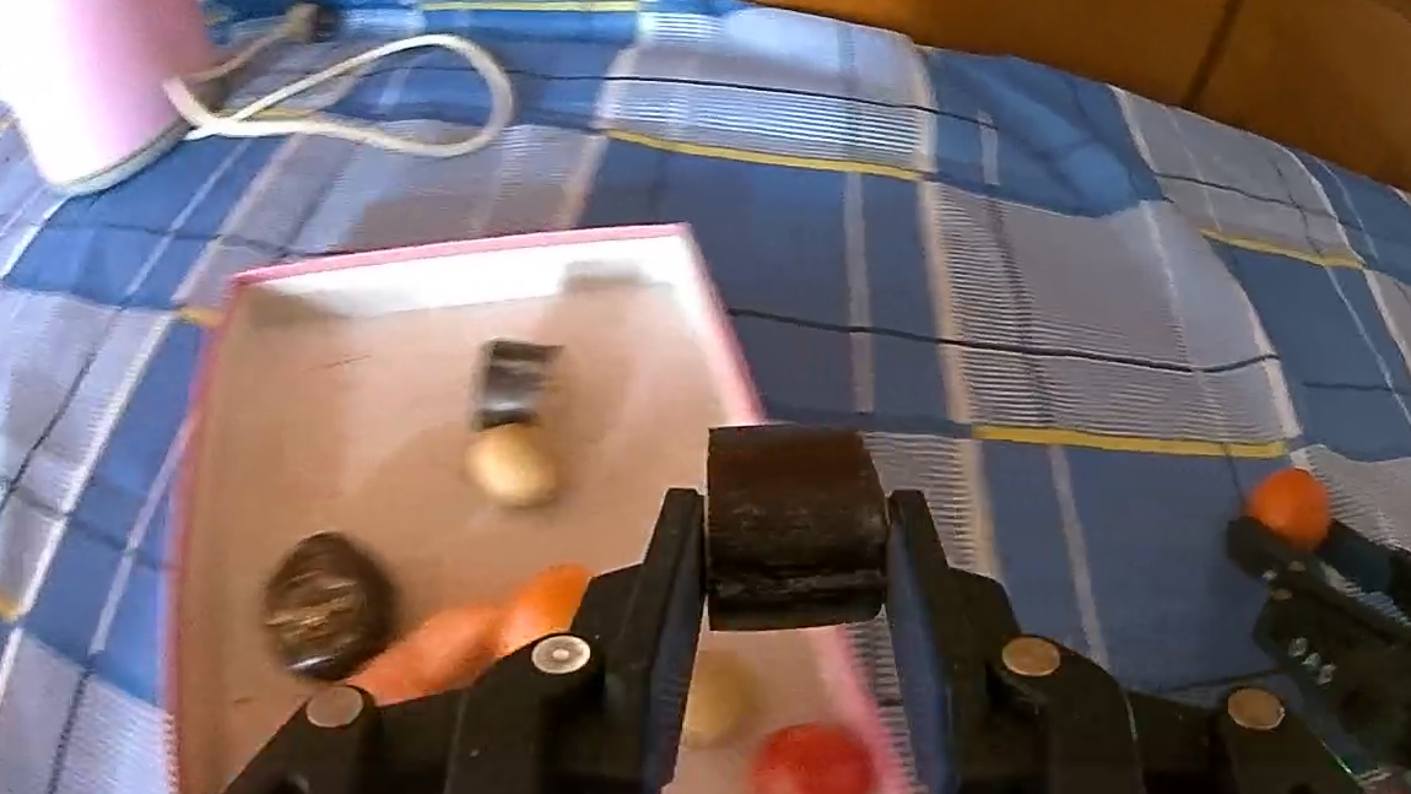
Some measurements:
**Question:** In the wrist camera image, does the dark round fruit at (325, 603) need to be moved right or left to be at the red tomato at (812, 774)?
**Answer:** right

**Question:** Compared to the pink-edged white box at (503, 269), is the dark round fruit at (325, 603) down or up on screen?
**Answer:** down

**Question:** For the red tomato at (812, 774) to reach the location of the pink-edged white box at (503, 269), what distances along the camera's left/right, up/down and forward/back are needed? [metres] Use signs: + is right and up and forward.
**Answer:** -0.117, 0.134, 0.113

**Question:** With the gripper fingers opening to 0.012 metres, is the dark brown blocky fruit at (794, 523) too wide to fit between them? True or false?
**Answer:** True.

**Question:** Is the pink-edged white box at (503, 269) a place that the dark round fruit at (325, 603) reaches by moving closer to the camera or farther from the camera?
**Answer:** farther

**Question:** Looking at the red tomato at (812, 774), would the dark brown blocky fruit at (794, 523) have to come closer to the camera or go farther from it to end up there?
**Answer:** farther

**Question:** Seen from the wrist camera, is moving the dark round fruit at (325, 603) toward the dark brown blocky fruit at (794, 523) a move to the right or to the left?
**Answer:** right

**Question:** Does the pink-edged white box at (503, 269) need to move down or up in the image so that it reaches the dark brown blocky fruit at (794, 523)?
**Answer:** down

